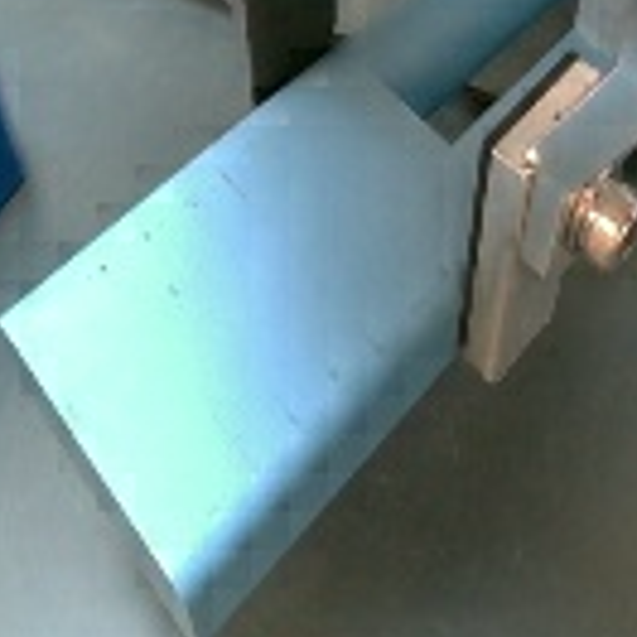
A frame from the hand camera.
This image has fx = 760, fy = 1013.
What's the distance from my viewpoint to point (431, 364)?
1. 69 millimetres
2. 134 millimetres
2
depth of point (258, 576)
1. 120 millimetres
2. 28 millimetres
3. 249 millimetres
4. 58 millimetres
1
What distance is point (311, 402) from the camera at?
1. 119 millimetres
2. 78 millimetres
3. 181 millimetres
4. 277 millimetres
1
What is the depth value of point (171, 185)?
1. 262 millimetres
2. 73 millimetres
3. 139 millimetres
3
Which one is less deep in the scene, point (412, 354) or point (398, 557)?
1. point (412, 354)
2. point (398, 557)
1
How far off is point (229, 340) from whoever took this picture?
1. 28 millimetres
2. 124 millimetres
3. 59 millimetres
2
